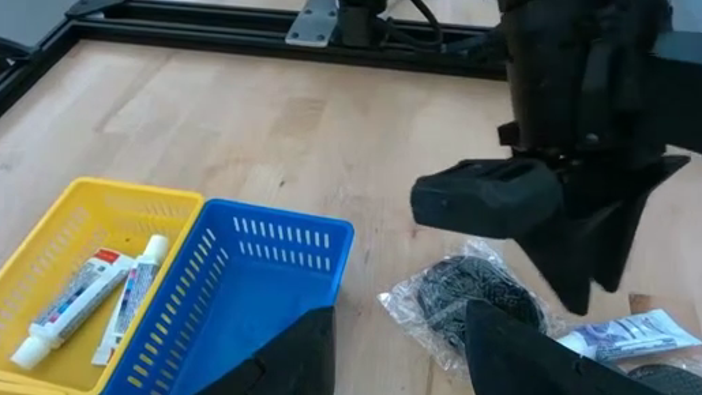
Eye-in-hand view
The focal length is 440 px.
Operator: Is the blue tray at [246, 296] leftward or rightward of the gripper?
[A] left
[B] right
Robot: A
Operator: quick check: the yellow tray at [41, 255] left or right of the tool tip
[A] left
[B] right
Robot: A
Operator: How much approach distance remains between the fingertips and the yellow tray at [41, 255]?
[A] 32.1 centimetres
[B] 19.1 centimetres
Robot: B
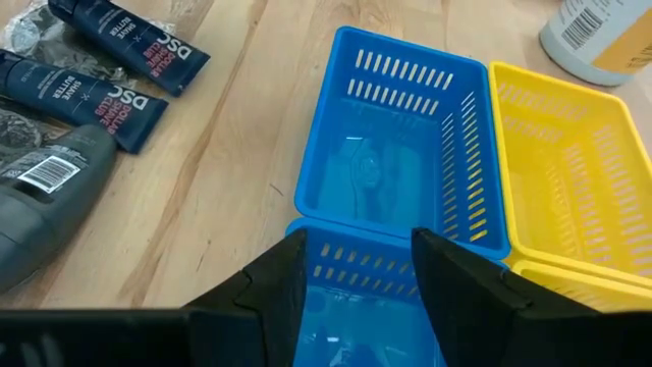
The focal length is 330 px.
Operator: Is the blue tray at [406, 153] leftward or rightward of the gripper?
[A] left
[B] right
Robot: B
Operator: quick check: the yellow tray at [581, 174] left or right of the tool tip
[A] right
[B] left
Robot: A
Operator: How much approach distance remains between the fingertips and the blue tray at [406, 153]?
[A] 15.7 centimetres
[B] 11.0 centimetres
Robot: A
